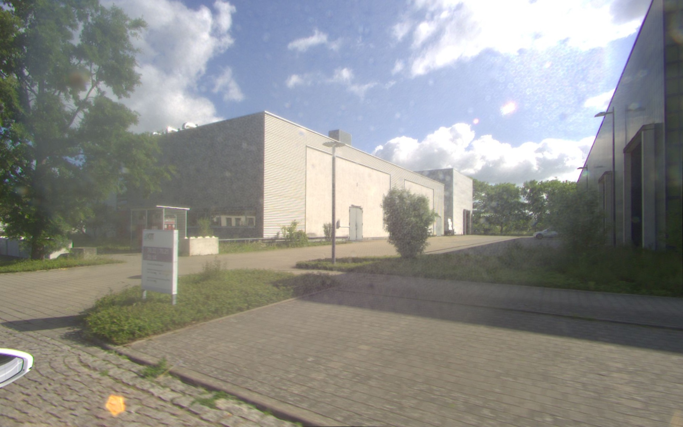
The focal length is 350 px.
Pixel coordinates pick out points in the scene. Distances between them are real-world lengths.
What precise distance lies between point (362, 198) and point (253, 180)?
45.2 feet

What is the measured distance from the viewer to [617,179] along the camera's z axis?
23.1 metres

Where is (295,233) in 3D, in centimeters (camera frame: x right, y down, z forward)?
(-309, 88, 2292)

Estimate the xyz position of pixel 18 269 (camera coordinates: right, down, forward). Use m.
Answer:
(-10.12, 1.50, 10.93)

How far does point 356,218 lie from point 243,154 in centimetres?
1318

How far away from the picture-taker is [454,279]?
371 inches

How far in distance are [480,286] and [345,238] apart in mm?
23919

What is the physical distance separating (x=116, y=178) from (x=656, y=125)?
21438 mm

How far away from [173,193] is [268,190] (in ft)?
33.7

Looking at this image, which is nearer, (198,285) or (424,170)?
(198,285)

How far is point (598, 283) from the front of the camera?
314 inches

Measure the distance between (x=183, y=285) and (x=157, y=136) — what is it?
1183cm

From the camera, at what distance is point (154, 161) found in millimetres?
14933

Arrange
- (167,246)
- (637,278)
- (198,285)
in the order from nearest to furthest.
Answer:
(167,246), (198,285), (637,278)

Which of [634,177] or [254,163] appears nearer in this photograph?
[634,177]

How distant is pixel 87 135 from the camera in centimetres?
1201

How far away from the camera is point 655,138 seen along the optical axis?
13959mm

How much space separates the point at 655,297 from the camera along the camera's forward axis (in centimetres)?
722

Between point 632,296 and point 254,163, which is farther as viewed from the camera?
point 254,163

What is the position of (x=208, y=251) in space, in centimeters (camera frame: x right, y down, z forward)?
(-633, 144, 1665)

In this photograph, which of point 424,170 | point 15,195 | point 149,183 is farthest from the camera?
point 424,170

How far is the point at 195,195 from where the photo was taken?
26929 mm

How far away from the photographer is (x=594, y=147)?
36969 millimetres
